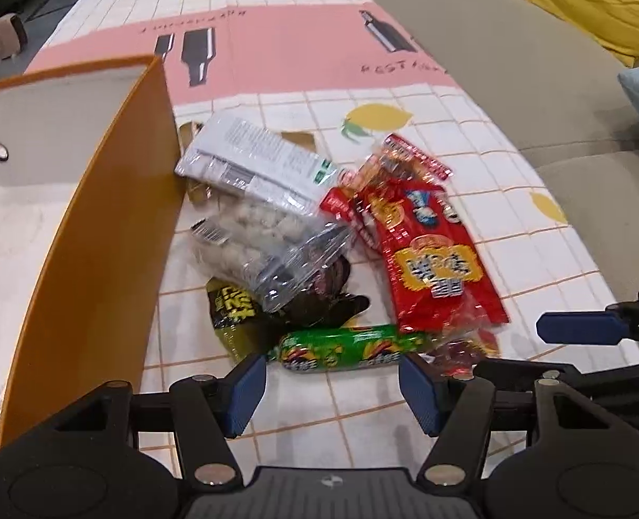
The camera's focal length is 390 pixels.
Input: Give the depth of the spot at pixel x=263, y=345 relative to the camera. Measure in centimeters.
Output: Around 20.7 centimeters.
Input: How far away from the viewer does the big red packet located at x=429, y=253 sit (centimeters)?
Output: The camera is 23.7 centimeters from the big red packet located at x=429, y=253.
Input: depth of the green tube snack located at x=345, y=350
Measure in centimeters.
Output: Depth: 20.5 centimeters.
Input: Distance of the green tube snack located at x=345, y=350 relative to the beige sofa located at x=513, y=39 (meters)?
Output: Roughly 0.662 meters.
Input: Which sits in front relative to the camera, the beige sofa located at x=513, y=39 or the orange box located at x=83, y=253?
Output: The orange box sits closer.
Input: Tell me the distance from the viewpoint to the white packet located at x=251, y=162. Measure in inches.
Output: Somewhere near 10.5 inches.
